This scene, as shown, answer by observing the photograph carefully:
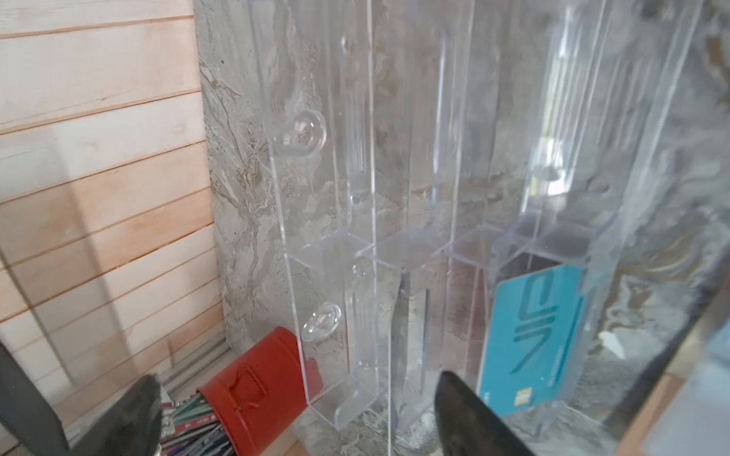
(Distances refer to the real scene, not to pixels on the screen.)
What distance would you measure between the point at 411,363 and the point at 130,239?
36.8 centimetres

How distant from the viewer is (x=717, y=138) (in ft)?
0.455

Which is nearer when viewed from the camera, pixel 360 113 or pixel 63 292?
pixel 360 113

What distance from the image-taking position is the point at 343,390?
0.401 metres

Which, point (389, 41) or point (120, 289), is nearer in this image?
point (389, 41)

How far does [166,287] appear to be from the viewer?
19.79 inches

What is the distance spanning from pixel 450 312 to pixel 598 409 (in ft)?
0.264

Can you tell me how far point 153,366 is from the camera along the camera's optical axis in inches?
22.67

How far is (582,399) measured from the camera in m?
0.216

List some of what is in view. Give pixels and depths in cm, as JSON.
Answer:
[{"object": "red pencil cup", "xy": [257, 395], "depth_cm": 38.3}]

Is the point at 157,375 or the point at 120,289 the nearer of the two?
the point at 120,289

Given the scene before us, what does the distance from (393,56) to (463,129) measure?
0.178 feet

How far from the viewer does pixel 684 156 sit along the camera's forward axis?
0.146 metres

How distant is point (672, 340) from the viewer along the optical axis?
0.175 metres

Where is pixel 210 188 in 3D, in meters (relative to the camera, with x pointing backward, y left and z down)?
(-0.469, 0.223, -0.052)

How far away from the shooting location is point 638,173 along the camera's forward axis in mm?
156

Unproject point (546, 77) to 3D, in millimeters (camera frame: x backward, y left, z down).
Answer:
(-158, -74, -59)

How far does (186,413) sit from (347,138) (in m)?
0.316
